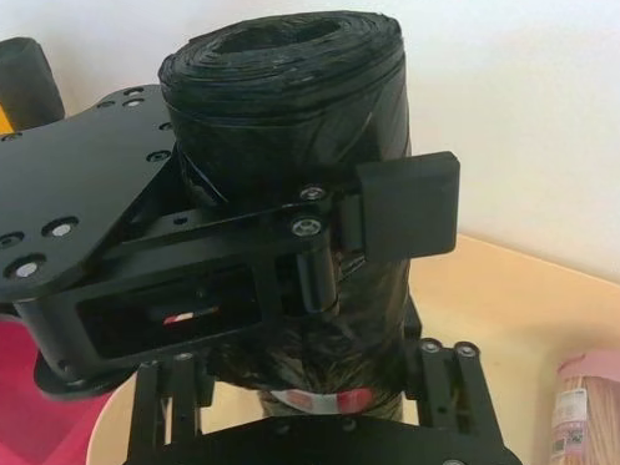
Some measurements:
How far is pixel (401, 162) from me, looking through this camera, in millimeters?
78 mm
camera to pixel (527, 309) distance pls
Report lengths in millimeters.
332 mm
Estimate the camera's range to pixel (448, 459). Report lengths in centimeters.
10.7 cm
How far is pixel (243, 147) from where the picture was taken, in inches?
3.0 in
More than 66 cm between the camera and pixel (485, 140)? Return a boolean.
false
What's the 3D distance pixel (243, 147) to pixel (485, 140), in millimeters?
245 mm
